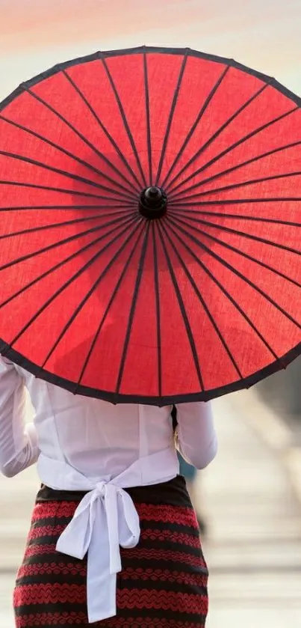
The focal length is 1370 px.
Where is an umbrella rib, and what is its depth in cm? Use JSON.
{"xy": [133, 306], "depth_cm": 271.0}
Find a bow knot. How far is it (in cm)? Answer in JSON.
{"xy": [101, 542], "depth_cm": 292.1}
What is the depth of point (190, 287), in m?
2.743
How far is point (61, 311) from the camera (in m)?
2.714
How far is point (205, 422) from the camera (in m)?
2.940
